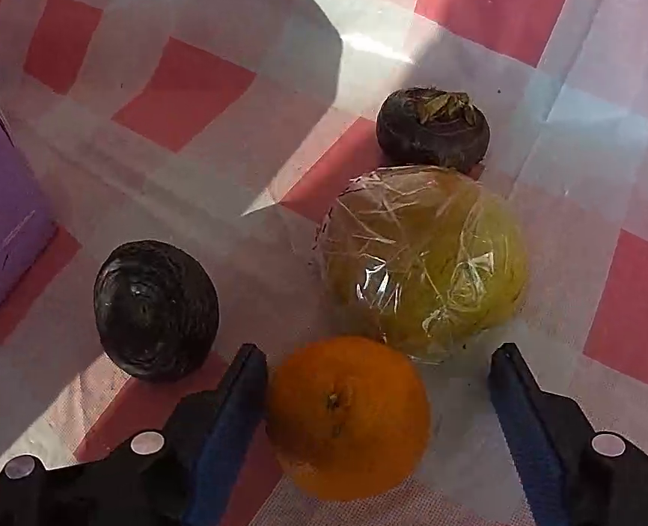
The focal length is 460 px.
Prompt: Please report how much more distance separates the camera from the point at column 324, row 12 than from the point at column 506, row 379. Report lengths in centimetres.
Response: 8.7

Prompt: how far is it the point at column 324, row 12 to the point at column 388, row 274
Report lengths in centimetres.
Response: 13.6

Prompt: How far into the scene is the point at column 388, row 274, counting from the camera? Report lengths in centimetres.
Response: 11.3

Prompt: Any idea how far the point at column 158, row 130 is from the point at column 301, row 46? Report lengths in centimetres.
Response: 7.6

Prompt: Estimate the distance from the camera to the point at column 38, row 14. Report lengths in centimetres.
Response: 23.0

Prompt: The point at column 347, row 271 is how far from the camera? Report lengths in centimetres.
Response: 11.9

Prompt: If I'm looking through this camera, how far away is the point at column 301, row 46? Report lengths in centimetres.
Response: 19.6

